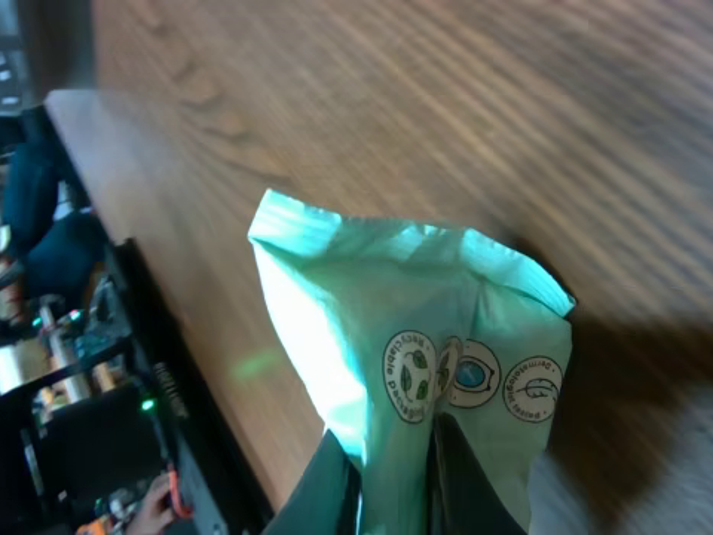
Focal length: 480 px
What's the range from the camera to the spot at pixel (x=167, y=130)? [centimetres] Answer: 28.3
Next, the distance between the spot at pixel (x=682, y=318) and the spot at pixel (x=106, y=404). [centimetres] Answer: 31.6
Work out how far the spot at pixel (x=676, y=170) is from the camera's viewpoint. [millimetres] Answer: 80
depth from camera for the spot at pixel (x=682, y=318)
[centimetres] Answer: 8.5
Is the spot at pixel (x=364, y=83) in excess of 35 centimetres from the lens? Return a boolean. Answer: False
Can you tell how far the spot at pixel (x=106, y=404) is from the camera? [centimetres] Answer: 30.6
